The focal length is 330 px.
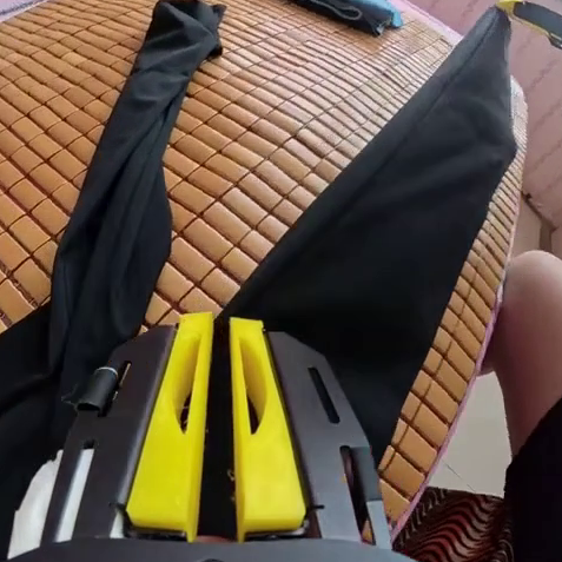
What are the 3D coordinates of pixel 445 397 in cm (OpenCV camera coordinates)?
(15.9, 10.5, 28.3)

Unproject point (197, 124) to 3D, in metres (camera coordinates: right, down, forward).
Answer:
(-0.087, -0.176, 0.341)

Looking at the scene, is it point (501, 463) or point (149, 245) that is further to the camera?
point (501, 463)

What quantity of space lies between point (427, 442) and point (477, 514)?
0.242 meters

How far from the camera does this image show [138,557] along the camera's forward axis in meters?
0.040

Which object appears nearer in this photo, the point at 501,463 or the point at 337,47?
the point at 337,47

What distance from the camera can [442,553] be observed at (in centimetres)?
32.2

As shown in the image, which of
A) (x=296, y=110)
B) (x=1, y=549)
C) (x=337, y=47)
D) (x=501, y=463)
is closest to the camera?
(x=1, y=549)

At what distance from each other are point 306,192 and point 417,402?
0.224 metres

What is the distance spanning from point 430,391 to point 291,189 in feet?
0.767

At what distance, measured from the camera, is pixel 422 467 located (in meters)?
0.249

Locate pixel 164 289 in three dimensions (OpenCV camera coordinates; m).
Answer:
(-0.092, 0.006, 0.252)

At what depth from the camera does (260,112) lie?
0.368 metres

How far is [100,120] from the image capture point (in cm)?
31.3

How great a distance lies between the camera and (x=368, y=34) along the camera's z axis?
22.69 inches

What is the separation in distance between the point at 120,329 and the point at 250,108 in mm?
295

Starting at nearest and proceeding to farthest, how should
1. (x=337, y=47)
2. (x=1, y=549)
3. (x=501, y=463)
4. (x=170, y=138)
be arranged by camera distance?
(x=1, y=549) < (x=170, y=138) < (x=337, y=47) < (x=501, y=463)

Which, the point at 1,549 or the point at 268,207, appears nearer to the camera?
the point at 1,549

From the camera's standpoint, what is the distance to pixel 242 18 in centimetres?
48.0

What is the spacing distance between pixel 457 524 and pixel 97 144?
2.161 ft

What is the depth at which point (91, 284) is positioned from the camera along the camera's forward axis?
21.2 cm

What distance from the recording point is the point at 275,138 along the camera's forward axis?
355 millimetres

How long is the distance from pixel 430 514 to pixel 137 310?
0.508 m
